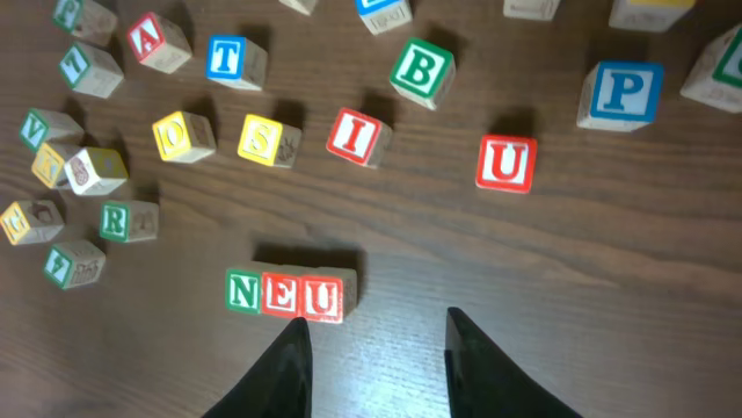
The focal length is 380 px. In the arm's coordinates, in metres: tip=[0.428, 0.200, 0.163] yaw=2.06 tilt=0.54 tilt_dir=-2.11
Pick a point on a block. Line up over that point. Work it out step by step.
Block: at (88, 67)
Going straight down, the gripper lands at: (441, 265)
Error right in the image: about -0.278 m
Error up in the image: about 0.154 m
Image right, in the arm's axes = (cos(yaw), sin(yaw)) = (cos(2.06), sin(2.06)) = (-0.470, 0.883)
Image up, in the arm's axes = (-sin(yaw), cos(yaw)) = (-0.883, -0.470)
Move = error right * image right + error up * image up = -0.278 * (-0.470, 0.883) + 0.154 * (-0.883, -0.470) = (-0.005, -0.318) m
Target = tip + move = (0.428, 0.200) + (-0.005, -0.318) = (0.423, -0.118) m
Length of the move = sqrt((-0.005)^2 + (-0.318)^2) = 0.318 m
Already lined up (within 0.02 m)? 0.318 >= 0.02, so no
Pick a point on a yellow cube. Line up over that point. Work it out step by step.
Yellow cube: at (271, 138)
Going straight down, the gripper lands at: (441, 265)
Error right in the image: about -0.110 m
Error up in the image: about 0.086 m
Image right, in the arm's axes = (cos(yaw), sin(yaw)) = (cos(2.06), sin(2.06)) = (-0.470, 0.883)
Image up, in the arm's axes = (-sin(yaw), cos(yaw)) = (-0.883, -0.470)
Move = error right * image right + error up * image up = -0.110 * (-0.470, 0.883) + 0.086 * (-0.883, -0.470) = (-0.024, -0.138) m
Target = tip + move = (0.428, 0.200) + (-0.024, -0.138) = (0.404, 0.062) m
Length of the move = sqrt((-0.024)^2 + (-0.138)^2) = 0.140 m
Already lined up (within 0.02 m)? 0.140 >= 0.02, so no
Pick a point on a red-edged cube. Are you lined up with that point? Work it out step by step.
Red-edged cube: at (506, 151)
Going straight down, the gripper lands at: (441, 265)
Error right in the image: about 0.041 m
Error up in the image: about 0.070 m
Image right, in the arm's axes = (cos(yaw), sin(yaw)) = (cos(2.06), sin(2.06)) = (-0.470, 0.883)
Image up, in the arm's axes = (-sin(yaw), cos(yaw)) = (-0.883, -0.470)
Move = error right * image right + error up * image up = 0.041 * (-0.470, 0.883) + 0.070 * (-0.883, -0.470) = (-0.081, 0.003) m
Target = tip + move = (0.428, 0.200) + (-0.081, 0.003) = (0.347, 0.203) m
Length of the move = sqrt((-0.081)^2 + 0.003^2) = 0.081 m
Lined up (within 0.02 m)? 0.081 >= 0.02, so no
